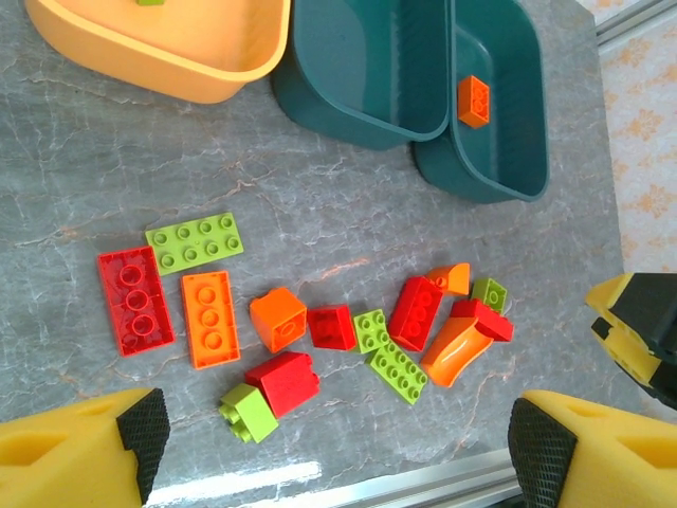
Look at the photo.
Which is further off, the flat green brick located at 196,241 or the spot at 549,31?
Options: the spot at 549,31 | the flat green brick located at 196,241
Answer:
the spot at 549,31
Which is further off, the spot at 460,115 or the flat red brick located at 134,301?
Options: the flat red brick located at 134,301 | the spot at 460,115
Answer:
the spot at 460,115
Which is further off, the flat orange brick located at 211,319 or the spot at 413,358?
Options: the spot at 413,358 | the flat orange brick located at 211,319
Answer:
the spot at 413,358
Which is further off, the spot at 647,139 or the spot at 34,392?
Options: the spot at 647,139 | the spot at 34,392
Answer:
the spot at 647,139
